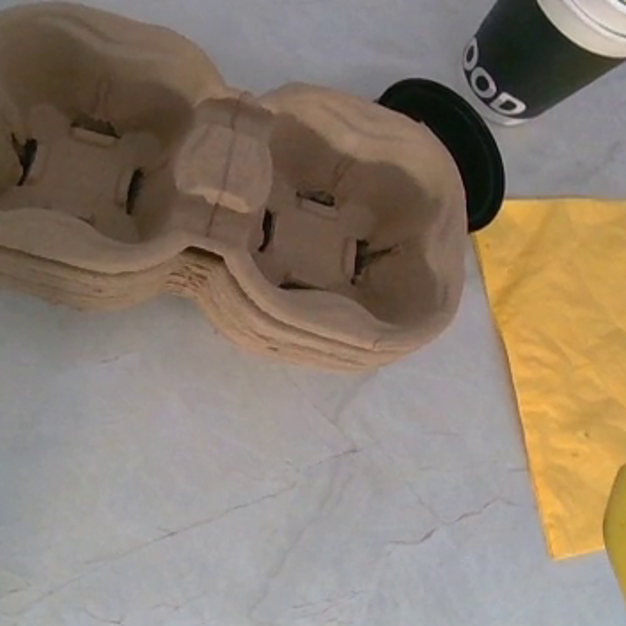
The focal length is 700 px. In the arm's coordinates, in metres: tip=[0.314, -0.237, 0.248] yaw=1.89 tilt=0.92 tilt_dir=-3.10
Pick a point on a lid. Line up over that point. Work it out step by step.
Lid: pixel (422, 100)
Going straight down, the gripper lands at: (68, 536)
Error right in the picture: about 0.164 m
Error up in the picture: about 0.223 m
Picture right, in the arm's axes = (cos(yaw), sin(yaw)) = (cos(1.89), sin(1.89)) = (-0.314, 0.949)
Picture up, in the arm's axes = (-sin(yaw), cos(yaw)) = (-0.949, -0.314)
Move = error right * picture right + error up * picture up = 0.164 * (-0.314, 0.949) + 0.223 * (-0.949, -0.314) = (-0.263, 0.086) m
New position = tip + move = (0.314, -0.237) + (-0.263, 0.086) = (0.051, -0.151) m
Length of the move = sqrt((-0.263)^2 + 0.086^2) = 0.277 m
Lined up already (within 0.02 m)? 0.277 >= 0.02, so no
